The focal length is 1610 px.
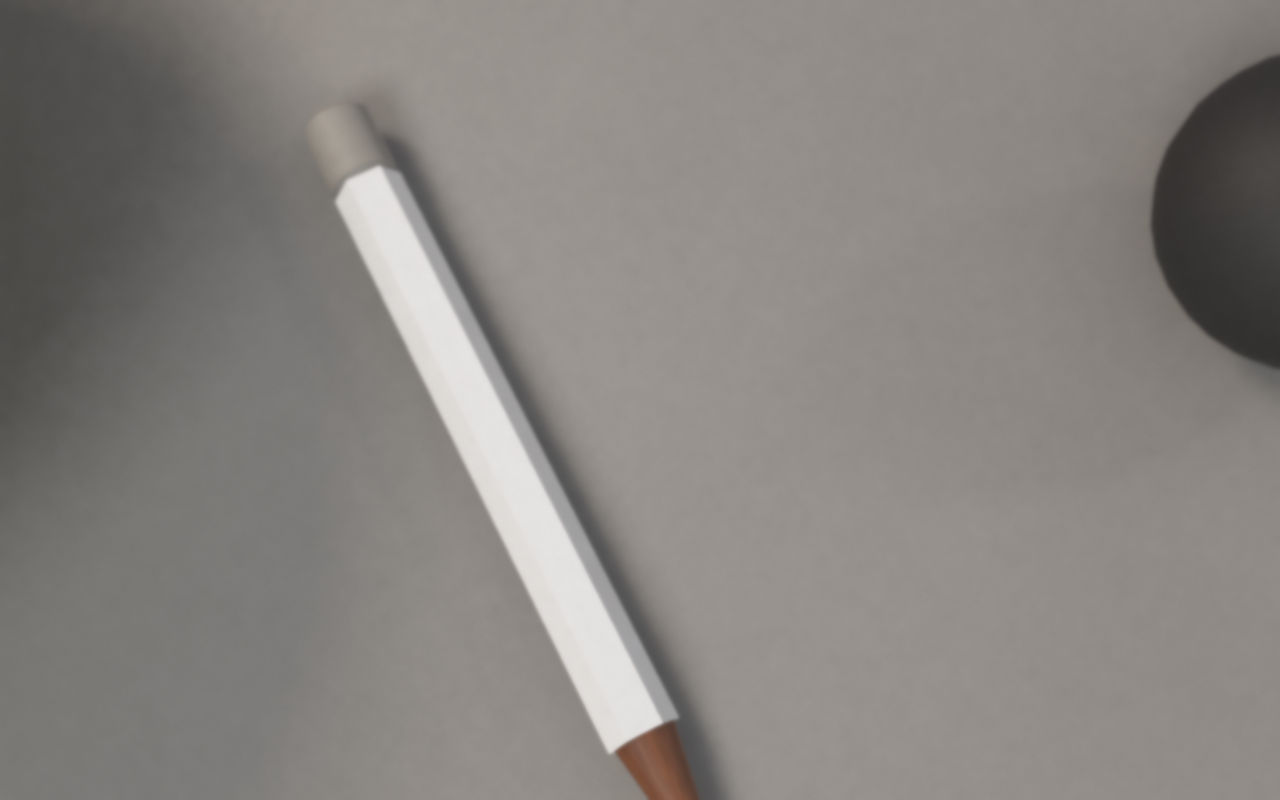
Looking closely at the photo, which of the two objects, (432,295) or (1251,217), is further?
(432,295)

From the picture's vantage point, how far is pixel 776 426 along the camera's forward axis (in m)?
0.224

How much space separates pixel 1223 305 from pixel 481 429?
0.097 m

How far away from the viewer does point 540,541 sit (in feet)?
0.686

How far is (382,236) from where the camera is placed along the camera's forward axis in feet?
0.730

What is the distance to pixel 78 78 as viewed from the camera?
0.240 metres

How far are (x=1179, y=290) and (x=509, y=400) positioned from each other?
0.090 meters

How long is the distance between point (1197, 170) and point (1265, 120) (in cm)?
1.0

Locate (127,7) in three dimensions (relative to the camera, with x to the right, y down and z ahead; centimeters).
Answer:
(-7.8, -6.0, 24.4)

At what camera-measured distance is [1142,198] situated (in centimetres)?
23.6

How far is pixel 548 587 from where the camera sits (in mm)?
208

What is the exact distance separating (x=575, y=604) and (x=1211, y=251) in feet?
0.301

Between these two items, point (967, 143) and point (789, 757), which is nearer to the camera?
point (789, 757)

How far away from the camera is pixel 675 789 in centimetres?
20.1

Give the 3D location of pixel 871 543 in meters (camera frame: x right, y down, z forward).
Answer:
(0.032, 0.020, 0.219)

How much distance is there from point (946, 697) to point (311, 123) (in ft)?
0.389

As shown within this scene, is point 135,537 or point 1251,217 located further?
point 135,537

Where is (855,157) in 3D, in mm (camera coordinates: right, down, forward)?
(32, -36, 237)

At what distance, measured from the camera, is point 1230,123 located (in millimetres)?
201

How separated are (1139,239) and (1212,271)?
3.2 centimetres

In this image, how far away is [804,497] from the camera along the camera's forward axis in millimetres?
221
